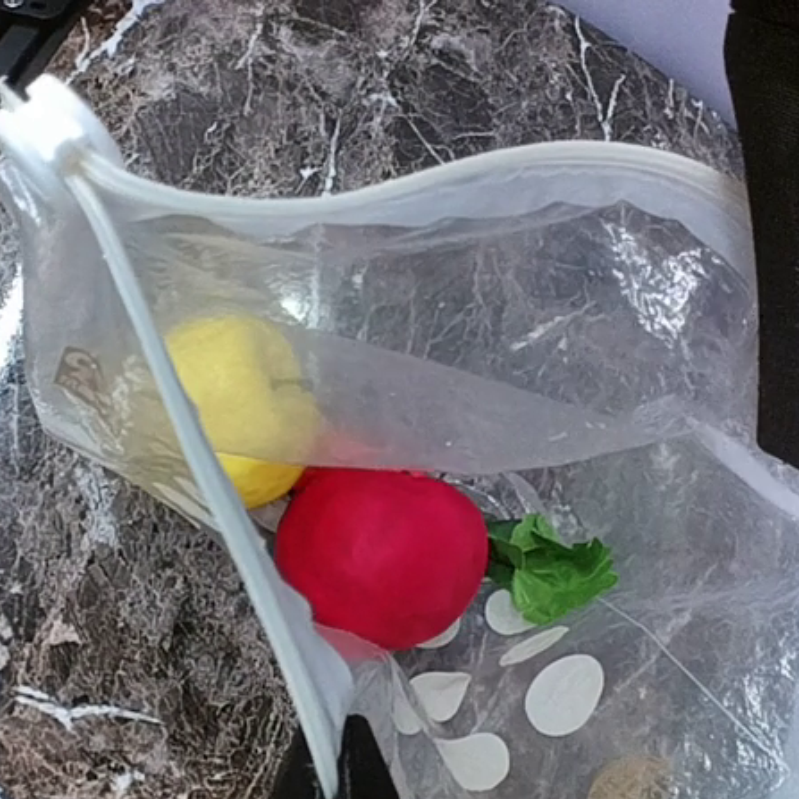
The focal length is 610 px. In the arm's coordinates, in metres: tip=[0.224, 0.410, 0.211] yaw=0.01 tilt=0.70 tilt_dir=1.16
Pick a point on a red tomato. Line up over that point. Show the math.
Red tomato: pixel (381, 549)
Spot straight below the gripper: (201, 612)
Gap right in the picture: about 0.054 m
Gap up in the picture: about 0.031 m
Picture right, in the arm's axes = (cos(yaw), sin(yaw)) = (cos(0.01), sin(0.01)) = (1.000, 0.010)
Picture up, in the arm's axes = (-sin(yaw), cos(yaw)) = (-0.010, 1.000)
Move = gap right * picture right + gap up * picture up = 0.054 * (1.000, 0.010) + 0.031 * (-0.010, 1.000) = (0.054, 0.032) m
New position = tip + move = (0.224, 0.410) + (0.054, 0.032) = (0.278, 0.442) m
Length of the move = sqrt(0.054^2 + 0.032^2) = 0.063 m
Lined up before moving (within 0.02 m)? 0.063 >= 0.02, so no
